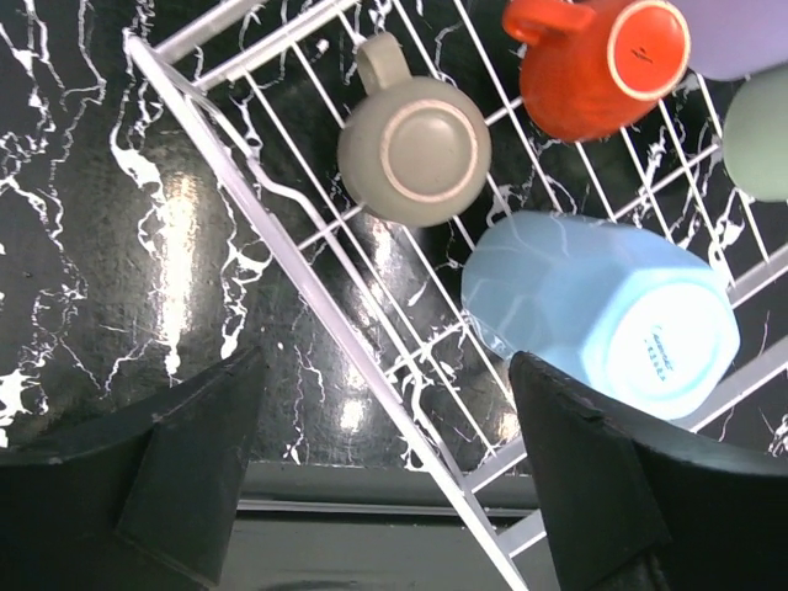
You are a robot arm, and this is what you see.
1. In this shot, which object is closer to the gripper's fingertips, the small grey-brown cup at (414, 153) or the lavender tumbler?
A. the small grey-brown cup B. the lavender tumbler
A
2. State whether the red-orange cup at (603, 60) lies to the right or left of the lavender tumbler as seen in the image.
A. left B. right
A
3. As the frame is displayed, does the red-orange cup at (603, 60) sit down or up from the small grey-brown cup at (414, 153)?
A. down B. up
B
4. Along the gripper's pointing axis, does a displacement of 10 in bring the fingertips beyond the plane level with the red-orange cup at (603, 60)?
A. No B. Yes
B
